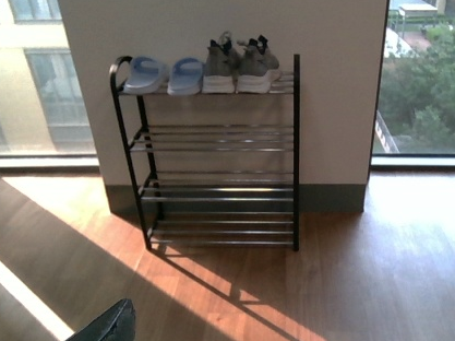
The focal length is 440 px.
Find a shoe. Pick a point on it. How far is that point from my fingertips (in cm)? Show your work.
Where the fingertips would meet: at (314, 314), depth ≈ 10.0 cm
Shoe: at (260, 65), depth ≈ 111.5 cm
Ahead = object depth - fingertip depth = 111.5 - 10.0 = 101.5 cm
Right of the fingertips ≈ -6.0 cm
Down from the fingertips ≈ -41.3 cm
Total distance = sqrt(ahead^2 + right^2 + down^2) = sqrt(101.5^2 + (-6.0)^2 + (-41.3)^2) = 109.7 cm
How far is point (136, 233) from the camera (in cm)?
140.0
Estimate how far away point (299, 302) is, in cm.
114.5
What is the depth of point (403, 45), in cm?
158.3
